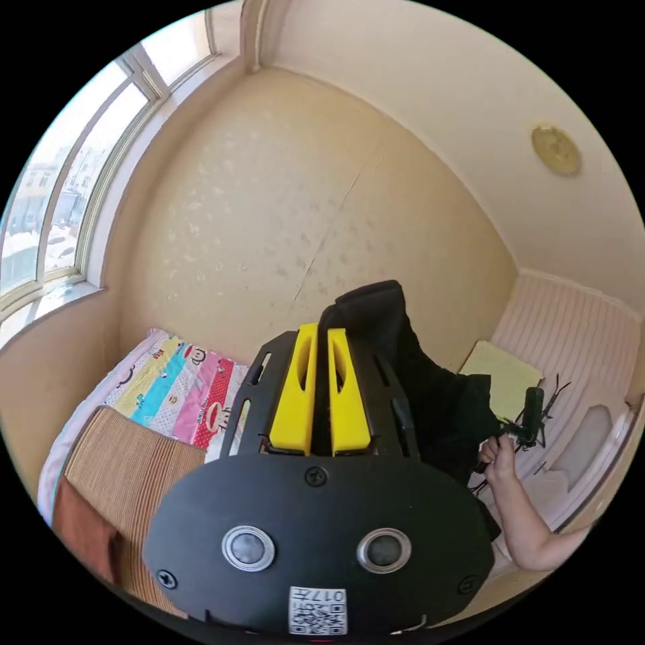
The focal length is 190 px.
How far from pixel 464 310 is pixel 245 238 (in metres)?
2.047

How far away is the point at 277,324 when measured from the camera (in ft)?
4.544

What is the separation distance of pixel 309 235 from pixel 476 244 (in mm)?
1554

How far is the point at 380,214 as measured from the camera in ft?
3.904

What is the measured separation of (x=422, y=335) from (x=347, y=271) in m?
0.941

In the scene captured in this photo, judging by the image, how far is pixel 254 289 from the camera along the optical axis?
1261 millimetres

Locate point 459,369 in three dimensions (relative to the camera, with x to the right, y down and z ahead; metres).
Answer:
(1.612, 0.492, 1.935)

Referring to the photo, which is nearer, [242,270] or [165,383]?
[165,383]

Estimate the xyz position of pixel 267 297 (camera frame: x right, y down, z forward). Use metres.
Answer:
(-0.424, -0.223, 1.298)

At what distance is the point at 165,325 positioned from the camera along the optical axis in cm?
121.5

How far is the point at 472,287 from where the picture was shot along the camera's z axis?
4.983ft

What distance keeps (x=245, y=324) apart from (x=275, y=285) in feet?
1.212

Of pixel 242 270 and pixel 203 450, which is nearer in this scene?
pixel 203 450

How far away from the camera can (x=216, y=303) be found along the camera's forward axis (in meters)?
1.240

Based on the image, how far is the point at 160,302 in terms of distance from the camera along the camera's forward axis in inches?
45.15

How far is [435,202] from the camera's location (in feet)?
3.873

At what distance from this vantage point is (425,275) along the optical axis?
1.416 metres

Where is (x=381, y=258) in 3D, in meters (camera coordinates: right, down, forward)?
(0.408, -0.528, 1.316)

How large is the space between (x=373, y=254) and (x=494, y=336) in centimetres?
198.8

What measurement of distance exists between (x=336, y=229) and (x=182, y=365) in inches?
55.46

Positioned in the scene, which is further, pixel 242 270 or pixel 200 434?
pixel 242 270
